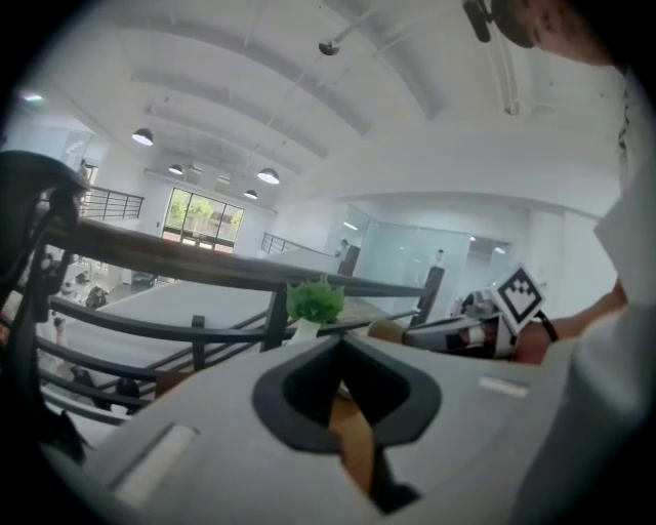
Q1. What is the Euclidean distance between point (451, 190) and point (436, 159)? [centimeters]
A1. about 56.5 centimeters

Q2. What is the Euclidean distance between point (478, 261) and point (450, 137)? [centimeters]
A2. about 436.9 centimeters

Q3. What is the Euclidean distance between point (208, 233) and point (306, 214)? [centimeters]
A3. about 444.8 centimeters

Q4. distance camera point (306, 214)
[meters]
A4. about 4.489 meters

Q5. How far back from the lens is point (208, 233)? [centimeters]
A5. about 525.4 centimeters

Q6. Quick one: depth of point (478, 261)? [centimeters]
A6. about 404.7 centimeters

